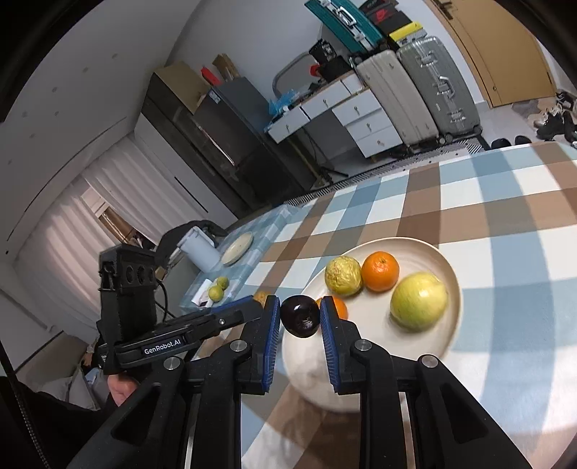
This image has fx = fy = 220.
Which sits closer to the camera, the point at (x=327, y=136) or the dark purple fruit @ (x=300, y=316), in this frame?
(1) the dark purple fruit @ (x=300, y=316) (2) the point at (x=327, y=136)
(1) the dark purple fruit @ (x=300, y=316)
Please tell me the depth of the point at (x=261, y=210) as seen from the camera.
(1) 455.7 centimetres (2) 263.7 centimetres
(2) 263.7 centimetres
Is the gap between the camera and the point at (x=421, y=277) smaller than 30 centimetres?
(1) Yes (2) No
(1) Yes
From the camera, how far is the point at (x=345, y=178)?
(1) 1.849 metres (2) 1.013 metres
(1) 1.849 metres
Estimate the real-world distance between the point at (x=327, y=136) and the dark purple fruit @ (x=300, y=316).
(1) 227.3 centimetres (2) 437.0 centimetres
(1) 227.3 centimetres
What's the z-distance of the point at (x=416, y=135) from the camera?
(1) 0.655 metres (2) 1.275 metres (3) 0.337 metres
(2) 1.275 metres
